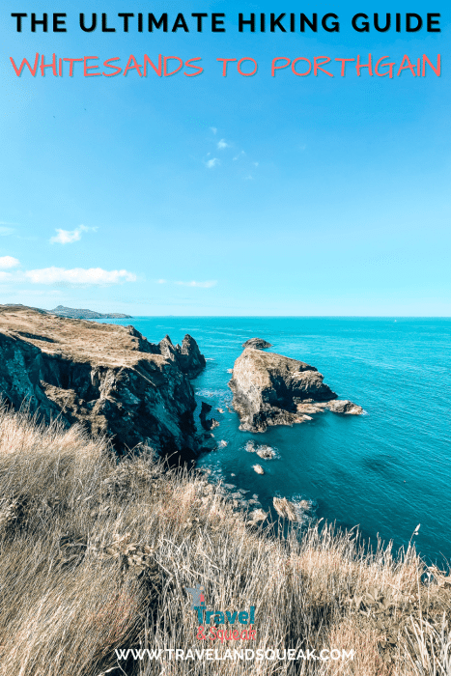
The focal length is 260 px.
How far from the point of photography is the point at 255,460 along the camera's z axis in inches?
1374

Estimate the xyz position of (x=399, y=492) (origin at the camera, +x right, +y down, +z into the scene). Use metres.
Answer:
(20.32, 18.12, 30.08)

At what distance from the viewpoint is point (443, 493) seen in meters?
29.8

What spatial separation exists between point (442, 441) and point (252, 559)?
50261mm

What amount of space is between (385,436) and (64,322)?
210 ft

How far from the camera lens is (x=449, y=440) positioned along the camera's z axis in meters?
41.3

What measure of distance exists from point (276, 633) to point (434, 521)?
33270 mm

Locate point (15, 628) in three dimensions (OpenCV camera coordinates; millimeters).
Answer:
(-2564, 3551, 3148)

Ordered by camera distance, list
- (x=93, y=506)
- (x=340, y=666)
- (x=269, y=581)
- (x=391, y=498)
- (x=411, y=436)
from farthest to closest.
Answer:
(x=411, y=436), (x=391, y=498), (x=93, y=506), (x=269, y=581), (x=340, y=666)

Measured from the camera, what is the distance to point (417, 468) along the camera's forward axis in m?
34.5

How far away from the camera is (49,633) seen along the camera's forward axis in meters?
3.12

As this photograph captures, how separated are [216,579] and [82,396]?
94.9 ft

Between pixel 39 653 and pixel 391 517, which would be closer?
pixel 39 653

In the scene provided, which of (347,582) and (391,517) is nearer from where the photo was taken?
(347,582)

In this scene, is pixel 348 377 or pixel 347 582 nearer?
pixel 347 582

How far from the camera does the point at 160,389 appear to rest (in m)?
36.2

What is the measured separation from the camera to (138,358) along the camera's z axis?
120 ft

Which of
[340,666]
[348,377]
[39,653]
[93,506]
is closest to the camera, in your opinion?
[39,653]

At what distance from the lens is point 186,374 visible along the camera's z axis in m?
77.3

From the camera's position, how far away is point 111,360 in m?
33.2

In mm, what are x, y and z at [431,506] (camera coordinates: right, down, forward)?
(22457, 18398, 28094)

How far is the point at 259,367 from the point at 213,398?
12.8m

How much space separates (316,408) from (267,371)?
40.7 feet
